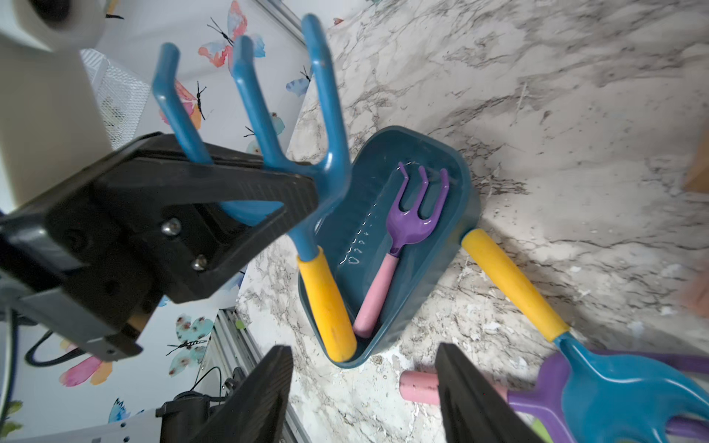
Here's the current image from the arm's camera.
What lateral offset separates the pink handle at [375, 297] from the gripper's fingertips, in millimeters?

21 mm to the right

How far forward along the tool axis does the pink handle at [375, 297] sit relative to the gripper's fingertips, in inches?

6.3 in

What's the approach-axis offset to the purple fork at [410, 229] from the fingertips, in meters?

0.196 m

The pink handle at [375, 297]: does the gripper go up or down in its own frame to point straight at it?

down

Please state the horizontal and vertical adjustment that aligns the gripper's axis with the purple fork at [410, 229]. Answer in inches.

2.4 in to the right, 2.1 in down

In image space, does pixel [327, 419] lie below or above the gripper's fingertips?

below

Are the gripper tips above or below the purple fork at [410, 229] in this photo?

below

